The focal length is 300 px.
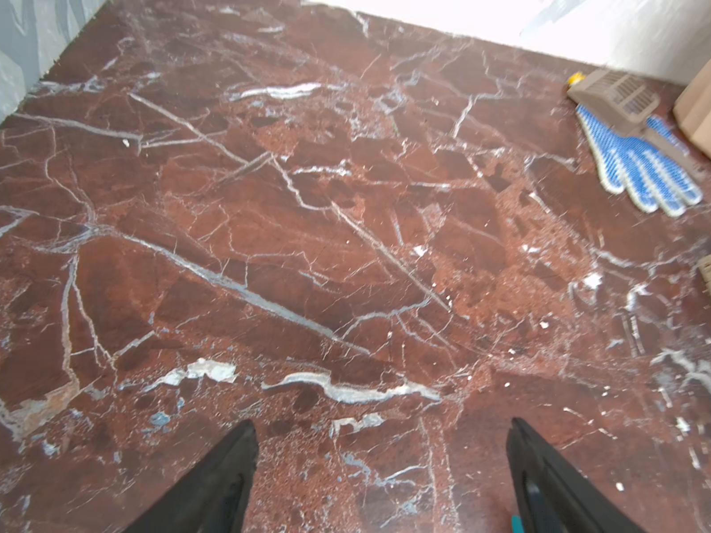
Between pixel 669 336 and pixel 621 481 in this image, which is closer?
pixel 621 481

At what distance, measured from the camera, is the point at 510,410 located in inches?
8.54

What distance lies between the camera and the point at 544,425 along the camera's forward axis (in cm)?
21.4

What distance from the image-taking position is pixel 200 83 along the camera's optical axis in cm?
33.1

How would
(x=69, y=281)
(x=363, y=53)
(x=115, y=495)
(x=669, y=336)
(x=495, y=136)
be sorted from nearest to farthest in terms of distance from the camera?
(x=115, y=495) < (x=69, y=281) < (x=669, y=336) < (x=495, y=136) < (x=363, y=53)

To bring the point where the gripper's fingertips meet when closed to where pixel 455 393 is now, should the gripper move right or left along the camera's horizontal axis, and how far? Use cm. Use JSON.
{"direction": "right", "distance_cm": 6.8}

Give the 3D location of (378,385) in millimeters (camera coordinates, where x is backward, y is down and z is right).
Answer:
(-217, 81, 18)

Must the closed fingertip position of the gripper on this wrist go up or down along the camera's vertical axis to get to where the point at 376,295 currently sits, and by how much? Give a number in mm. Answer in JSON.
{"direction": "up", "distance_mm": 28}

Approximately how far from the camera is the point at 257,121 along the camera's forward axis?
1.036ft

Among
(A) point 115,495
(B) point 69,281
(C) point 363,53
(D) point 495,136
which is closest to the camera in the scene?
(A) point 115,495

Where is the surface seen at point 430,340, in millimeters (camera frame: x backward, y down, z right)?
(-235, 55, 61)

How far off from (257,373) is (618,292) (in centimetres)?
33.0

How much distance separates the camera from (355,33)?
403mm

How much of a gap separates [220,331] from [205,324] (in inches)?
0.49

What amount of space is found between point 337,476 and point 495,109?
40.6 centimetres

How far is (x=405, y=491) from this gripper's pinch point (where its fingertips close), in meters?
0.132

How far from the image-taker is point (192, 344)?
220 mm

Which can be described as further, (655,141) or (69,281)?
(655,141)

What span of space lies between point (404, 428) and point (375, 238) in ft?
0.474

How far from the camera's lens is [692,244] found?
0.995ft

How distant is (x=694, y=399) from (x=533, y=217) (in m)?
0.196

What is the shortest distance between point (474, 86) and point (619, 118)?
18.8cm

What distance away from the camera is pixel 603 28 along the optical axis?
0.433m

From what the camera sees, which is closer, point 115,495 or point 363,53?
point 115,495

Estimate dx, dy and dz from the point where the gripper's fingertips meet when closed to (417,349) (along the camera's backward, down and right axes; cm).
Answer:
(-13.7, 1.0, 4.2)

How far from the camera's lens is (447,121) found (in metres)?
0.347

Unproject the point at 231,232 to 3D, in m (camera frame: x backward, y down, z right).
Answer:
(-0.259, -0.027, -0.102)
